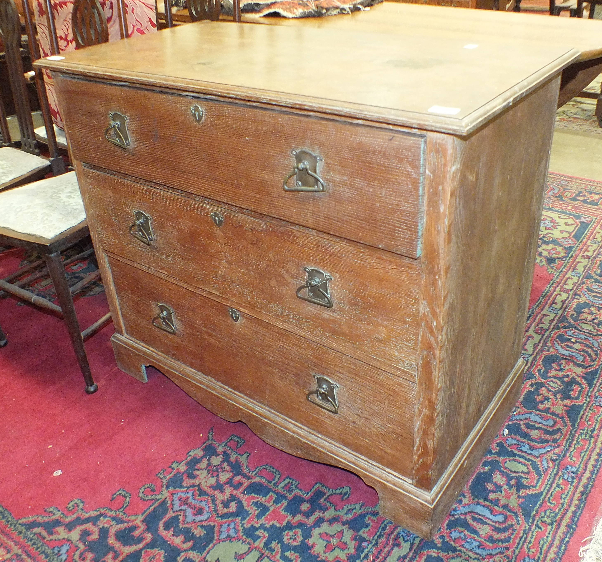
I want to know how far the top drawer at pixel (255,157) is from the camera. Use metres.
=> 1.72 m from the camera.
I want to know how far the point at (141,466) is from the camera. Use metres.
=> 2.13 m from the camera.
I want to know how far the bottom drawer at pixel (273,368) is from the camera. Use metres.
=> 2.00 m from the camera.
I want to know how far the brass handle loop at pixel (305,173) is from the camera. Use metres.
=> 1.66 m from the camera.
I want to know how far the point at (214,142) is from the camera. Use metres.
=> 1.78 m from the camera.
